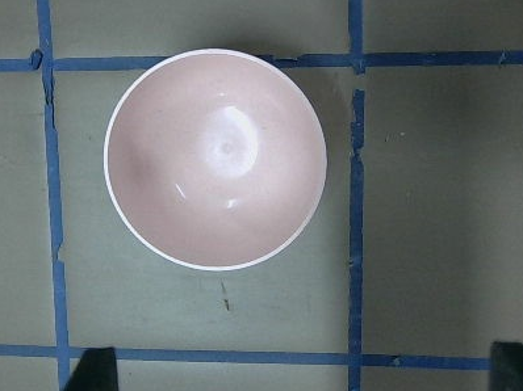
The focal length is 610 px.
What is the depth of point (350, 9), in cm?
44.8
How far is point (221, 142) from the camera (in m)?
0.464
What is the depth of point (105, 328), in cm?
49.9
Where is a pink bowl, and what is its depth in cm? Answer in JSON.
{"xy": [217, 155], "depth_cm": 46.6}
